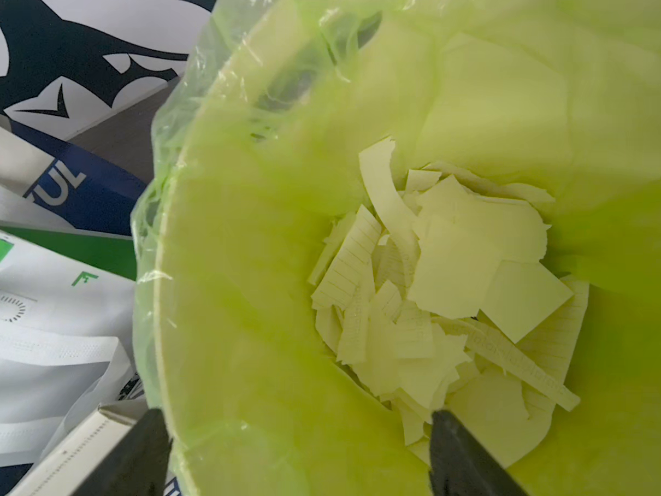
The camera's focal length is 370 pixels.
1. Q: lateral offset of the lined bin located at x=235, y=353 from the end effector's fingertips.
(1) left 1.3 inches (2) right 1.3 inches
(1) left 1.3 inches
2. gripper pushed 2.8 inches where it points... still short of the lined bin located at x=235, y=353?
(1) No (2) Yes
(1) No
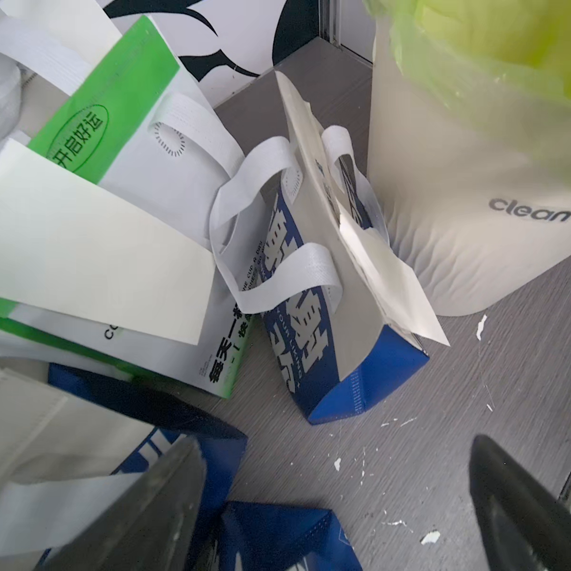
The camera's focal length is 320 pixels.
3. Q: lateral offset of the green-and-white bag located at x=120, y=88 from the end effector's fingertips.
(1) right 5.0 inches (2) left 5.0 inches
(2) left 5.0 inches
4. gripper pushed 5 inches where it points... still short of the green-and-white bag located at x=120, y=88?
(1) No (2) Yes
(2) Yes
